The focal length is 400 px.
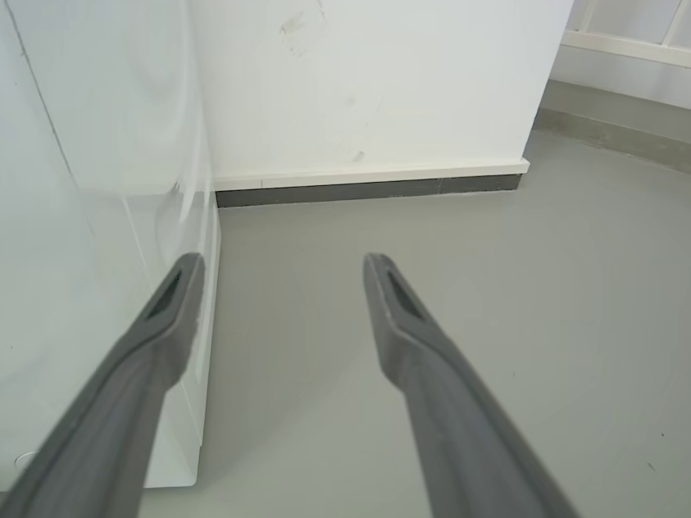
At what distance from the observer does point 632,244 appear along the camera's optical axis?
0.85m

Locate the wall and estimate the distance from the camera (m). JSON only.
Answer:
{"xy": [370, 59], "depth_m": 0.730}

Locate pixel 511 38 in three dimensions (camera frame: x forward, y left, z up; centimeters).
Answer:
(75.3, -29.2, 39.4)

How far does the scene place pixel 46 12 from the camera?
15.7cm

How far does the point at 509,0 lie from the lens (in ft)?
2.33

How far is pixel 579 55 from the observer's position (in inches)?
51.21

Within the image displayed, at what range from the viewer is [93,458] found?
0.06 meters

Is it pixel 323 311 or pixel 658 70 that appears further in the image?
pixel 658 70

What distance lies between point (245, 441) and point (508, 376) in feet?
1.21

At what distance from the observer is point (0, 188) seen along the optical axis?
17.1cm

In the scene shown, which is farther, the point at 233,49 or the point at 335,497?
the point at 233,49

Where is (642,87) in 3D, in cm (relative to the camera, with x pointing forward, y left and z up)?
(129.1, -86.5, 50.6)

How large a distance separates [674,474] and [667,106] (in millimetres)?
1150

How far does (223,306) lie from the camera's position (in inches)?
26.39

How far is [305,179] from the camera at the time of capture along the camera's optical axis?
0.85m

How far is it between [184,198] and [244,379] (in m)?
0.28

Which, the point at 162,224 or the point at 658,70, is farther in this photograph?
the point at 658,70

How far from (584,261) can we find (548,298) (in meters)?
0.14
